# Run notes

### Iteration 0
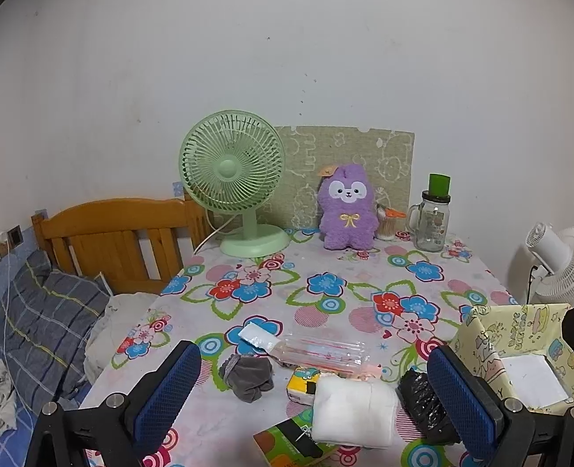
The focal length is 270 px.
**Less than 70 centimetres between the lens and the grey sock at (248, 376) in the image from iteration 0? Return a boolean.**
True

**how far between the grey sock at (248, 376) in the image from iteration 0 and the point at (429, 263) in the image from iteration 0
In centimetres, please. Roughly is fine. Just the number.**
47


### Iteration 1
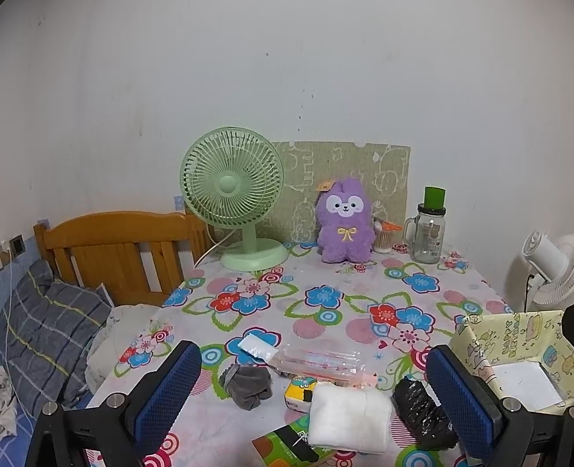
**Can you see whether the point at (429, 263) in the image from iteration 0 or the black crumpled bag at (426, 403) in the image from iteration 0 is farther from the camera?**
point at (429, 263) in the image from iteration 0

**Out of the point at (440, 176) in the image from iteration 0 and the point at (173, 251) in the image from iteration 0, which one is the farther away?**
point at (173, 251) in the image from iteration 0

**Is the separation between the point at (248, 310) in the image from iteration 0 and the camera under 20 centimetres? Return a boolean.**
False

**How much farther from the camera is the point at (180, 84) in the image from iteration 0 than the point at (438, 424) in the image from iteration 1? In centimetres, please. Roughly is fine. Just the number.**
47

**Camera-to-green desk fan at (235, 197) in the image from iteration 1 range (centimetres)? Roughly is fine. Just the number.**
54

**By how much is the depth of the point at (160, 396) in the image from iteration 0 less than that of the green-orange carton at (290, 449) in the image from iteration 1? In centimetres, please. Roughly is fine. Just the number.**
13

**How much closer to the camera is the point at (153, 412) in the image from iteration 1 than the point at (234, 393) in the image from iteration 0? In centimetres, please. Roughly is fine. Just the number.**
20

